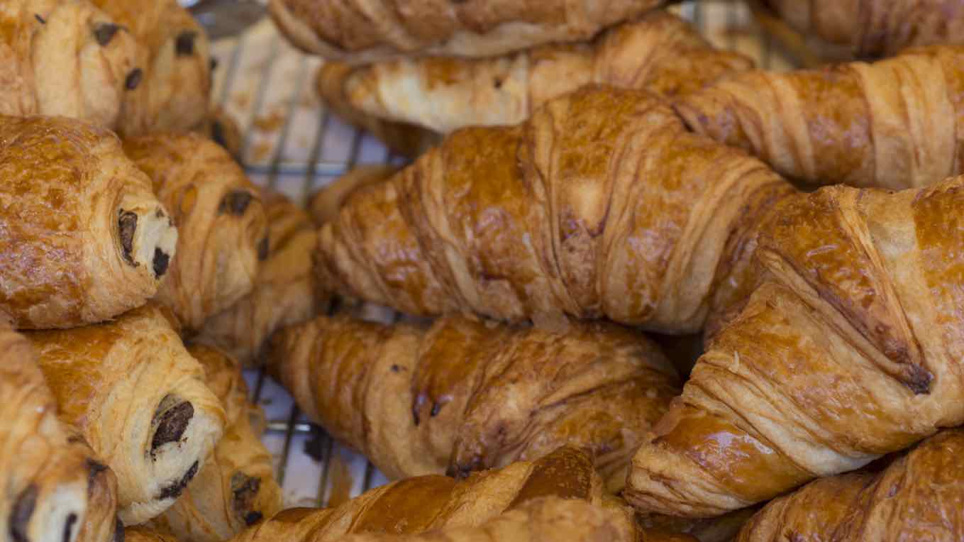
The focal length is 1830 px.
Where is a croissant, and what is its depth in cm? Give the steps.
Position in the image: (559, 218)
Endpoints: (320, 243), (791, 193)
Size in the image = sqrt((791 - 320)**2 + (243 - 193)**2) = 474 px
Real size ~ 13.2 cm
Depth = focal length * real size / size in the image = 1830 * 13.2 / 474 = 51.0 cm
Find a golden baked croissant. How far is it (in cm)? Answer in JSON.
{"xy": [911, 118], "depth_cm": 51.4}
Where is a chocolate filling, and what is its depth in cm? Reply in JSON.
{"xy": [22, 522], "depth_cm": 39.3}
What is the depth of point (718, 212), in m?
0.497
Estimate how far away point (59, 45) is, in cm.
49.8
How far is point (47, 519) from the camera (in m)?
0.398
